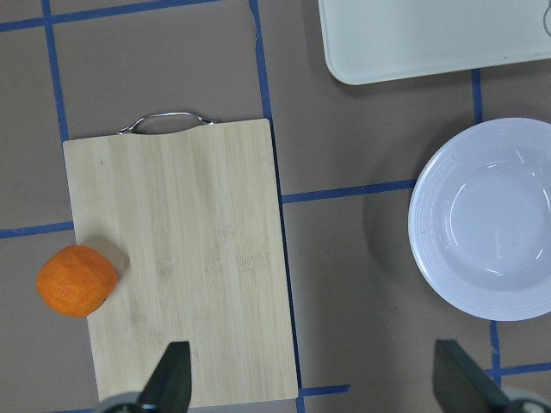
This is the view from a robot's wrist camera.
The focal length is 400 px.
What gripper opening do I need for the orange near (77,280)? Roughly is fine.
roughly 0.07 m
